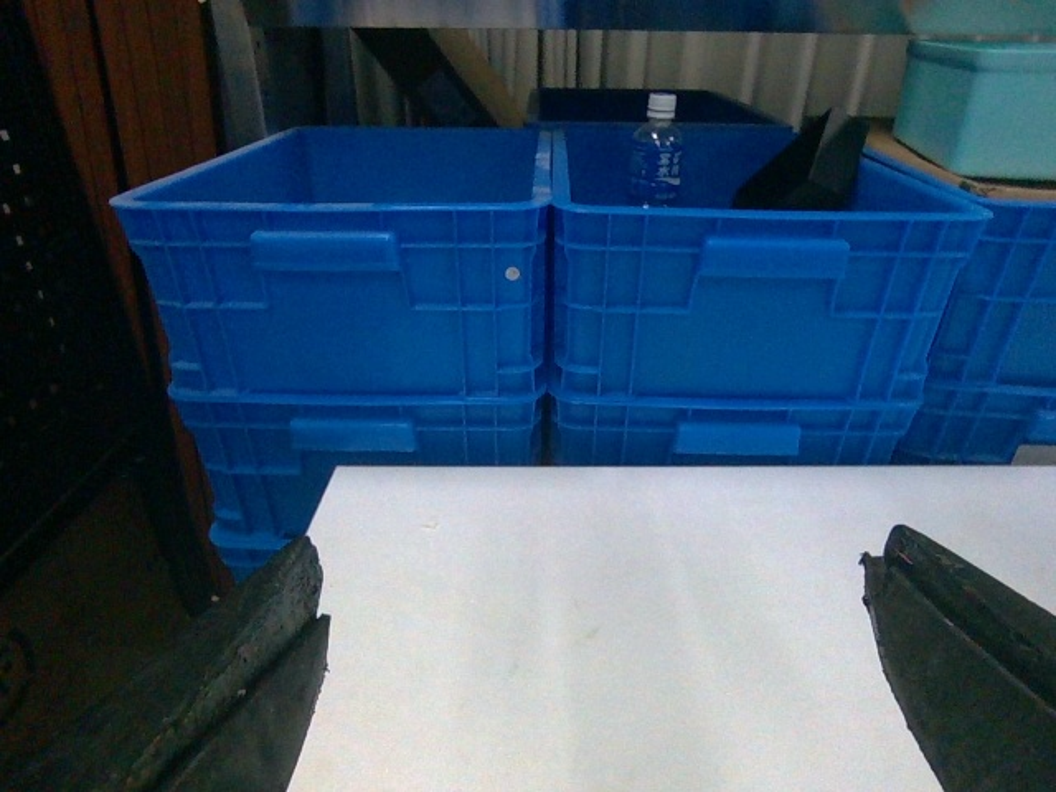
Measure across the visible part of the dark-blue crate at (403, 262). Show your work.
True span ≈ 29.1 cm
Opposite edges: (144, 262), (543, 262)
Span in the image = 543 − 144 = 399 px
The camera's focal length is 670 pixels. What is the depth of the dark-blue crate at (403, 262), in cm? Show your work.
Depth = focal length × true span / span in the image = 670 × 29.1 / 399 = 48.9 cm
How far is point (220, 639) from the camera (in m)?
0.079
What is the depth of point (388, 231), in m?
0.462
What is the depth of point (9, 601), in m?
0.800
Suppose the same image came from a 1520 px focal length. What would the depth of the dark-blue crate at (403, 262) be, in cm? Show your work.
Depth = focal length × true span / span in the image = 1520 × 29.1 / 399 = 110.9 cm
